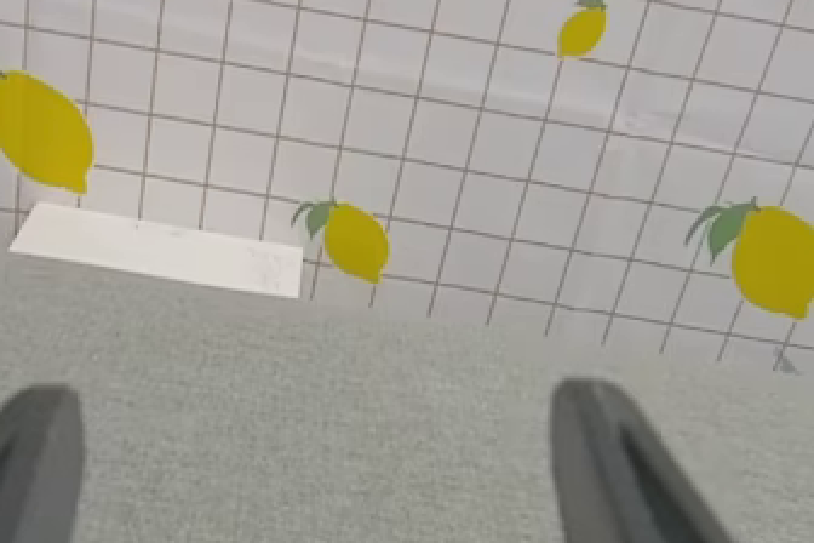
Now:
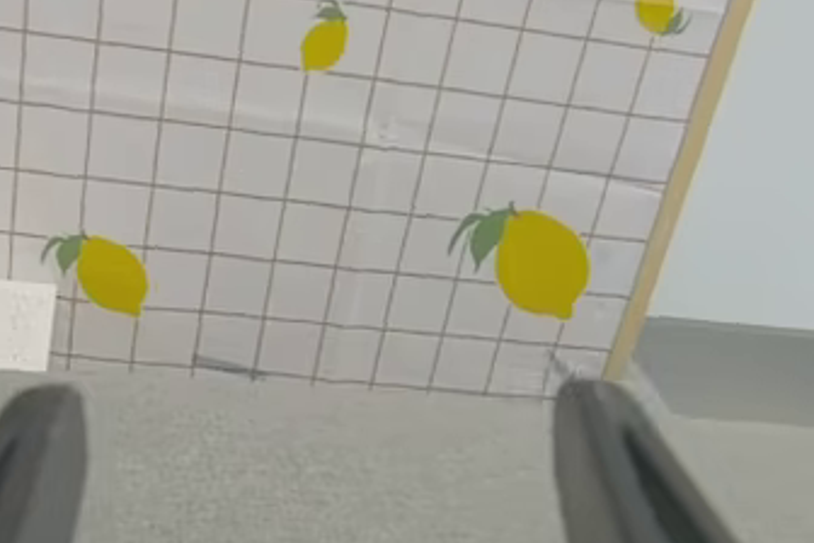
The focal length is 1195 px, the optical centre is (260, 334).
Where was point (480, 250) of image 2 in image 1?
[718, 243]
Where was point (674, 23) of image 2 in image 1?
out of view
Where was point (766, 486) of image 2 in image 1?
out of view
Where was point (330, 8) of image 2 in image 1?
out of view
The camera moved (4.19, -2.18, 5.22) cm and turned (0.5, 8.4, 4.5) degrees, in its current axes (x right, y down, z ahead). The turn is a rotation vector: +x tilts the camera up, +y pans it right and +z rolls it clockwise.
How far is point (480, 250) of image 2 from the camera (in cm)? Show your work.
In image 1: (718, 243)
Lens distortion: small
Without the rotation = (718, 243) rotated by (-0.5, -8.4, -4.5) degrees = (519, 230)
Disparity in x = 519 − 480 = 39 px
Pixels from centre = 519 − 260 = 259 px
Depth = (focal length × move right − pixels from centre × move ahead) ÷ disparity = (1195 × 4.19 − 259 × 5.22) ÷ 39 = (5007.05 − 1351.98) ÷ 39 = 3655.07 ÷ 39 = 93.7 cm
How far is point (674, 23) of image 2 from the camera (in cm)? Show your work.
In image 1: out of view, so can't triangulate
Depth by eye ≈ 85.1 cm
